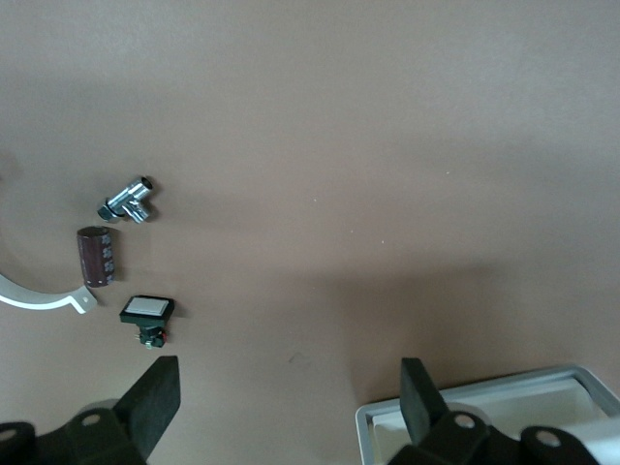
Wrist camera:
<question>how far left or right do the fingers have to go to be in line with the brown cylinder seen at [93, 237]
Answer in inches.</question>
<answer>Left: 8.5 in.</answer>
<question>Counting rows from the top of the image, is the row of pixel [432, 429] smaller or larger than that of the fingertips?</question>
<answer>Larger.</answer>
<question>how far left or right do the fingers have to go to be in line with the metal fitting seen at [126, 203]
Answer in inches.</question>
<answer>Left: 6.9 in.</answer>
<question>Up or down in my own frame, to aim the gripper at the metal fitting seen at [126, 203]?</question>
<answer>Up.</answer>
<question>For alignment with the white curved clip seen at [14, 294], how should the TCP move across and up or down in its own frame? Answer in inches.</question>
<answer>Left: 13.0 in, down: 1.0 in.</answer>
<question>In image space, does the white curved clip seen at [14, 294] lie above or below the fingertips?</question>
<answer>Above.</answer>
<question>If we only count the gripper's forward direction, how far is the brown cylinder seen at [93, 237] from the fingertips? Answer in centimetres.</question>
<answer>22.4 cm.</answer>
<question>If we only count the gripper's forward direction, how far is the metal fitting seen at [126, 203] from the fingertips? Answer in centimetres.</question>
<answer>21.6 cm.</answer>
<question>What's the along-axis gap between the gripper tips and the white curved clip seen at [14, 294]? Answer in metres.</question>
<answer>0.256 m.</answer>
